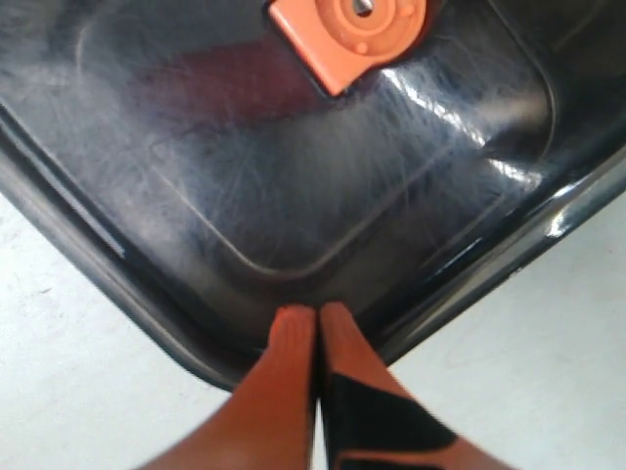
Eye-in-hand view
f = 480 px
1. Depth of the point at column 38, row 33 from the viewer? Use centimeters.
Approx. 15.5cm.
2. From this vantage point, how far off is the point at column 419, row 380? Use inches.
Approx. 7.7in.
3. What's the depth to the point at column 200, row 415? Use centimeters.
Approx. 18.3cm.
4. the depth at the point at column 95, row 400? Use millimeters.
Approx. 176mm.
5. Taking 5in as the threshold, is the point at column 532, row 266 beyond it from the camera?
Yes.
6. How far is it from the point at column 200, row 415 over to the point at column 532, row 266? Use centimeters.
Approx. 14.3cm.
